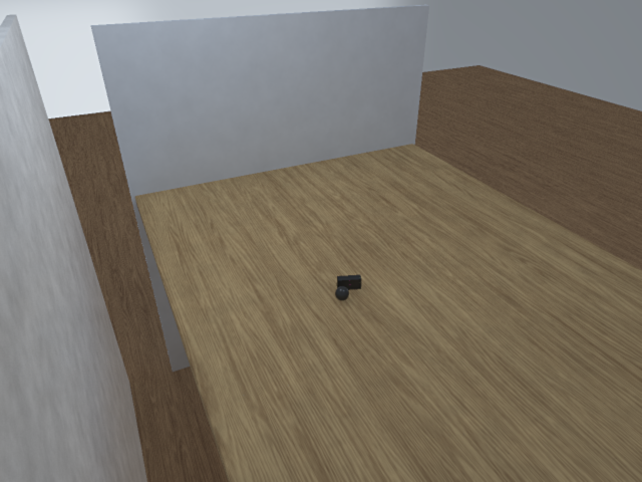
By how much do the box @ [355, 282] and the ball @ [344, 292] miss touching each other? ~15 millimetres
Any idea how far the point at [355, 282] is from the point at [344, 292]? ~51 millimetres
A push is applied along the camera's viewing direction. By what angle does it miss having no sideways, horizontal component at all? ~58°
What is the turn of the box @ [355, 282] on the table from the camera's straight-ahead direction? ~85°
